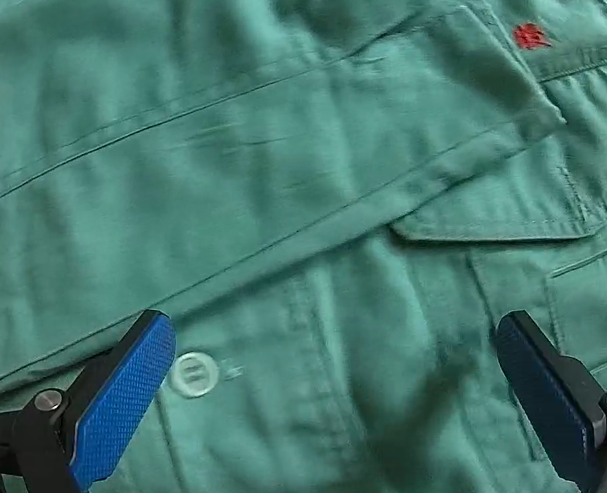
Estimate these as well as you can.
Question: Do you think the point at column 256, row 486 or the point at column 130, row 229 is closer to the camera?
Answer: the point at column 256, row 486

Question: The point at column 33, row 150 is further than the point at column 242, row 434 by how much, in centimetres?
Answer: 2.4 cm

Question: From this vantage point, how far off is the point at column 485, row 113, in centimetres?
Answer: 13.2 cm

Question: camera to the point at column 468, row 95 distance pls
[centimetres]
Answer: 13.3 cm

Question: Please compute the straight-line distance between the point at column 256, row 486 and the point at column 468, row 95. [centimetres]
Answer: 15.6 cm

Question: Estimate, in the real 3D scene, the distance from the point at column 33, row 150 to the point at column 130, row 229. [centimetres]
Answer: 6.6 cm

